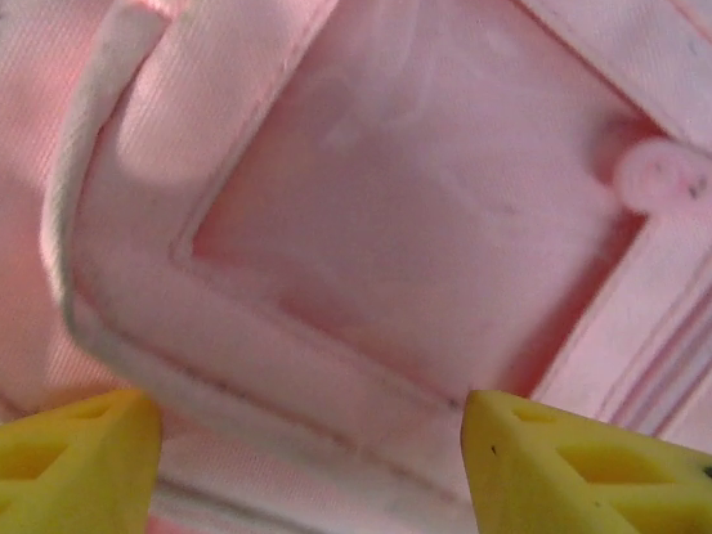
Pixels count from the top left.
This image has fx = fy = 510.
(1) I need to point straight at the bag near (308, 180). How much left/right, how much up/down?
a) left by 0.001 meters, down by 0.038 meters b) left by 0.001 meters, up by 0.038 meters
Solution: b
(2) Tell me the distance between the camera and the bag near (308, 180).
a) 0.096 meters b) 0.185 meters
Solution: a
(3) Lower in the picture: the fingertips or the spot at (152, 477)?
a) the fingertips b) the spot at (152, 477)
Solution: b
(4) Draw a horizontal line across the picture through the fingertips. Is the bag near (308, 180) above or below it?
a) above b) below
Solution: a
